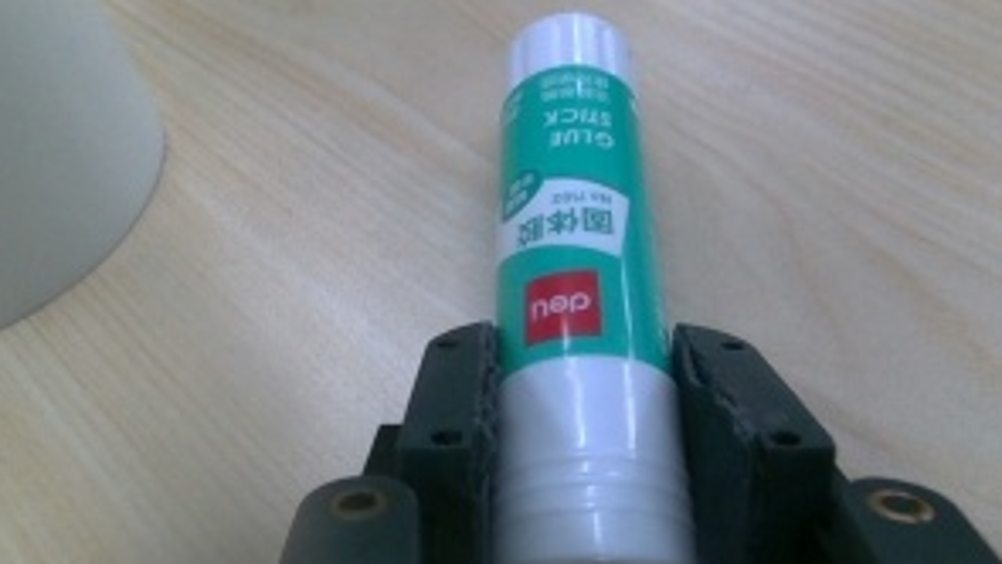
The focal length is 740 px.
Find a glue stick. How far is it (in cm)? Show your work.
Location: (579, 283)
Edge pixels: (500, 318), (659, 306)
Size in pixels = √((659 - 500)² + (318 - 306)²) = 159 px
Physical size ≈ 2.1 cm
Distance from the camera = focal length · physical size / size in pixels = 740 · 2.1 / 159 = 9.8 cm
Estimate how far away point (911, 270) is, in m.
0.130
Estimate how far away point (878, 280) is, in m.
0.129
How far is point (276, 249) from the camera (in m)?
0.139
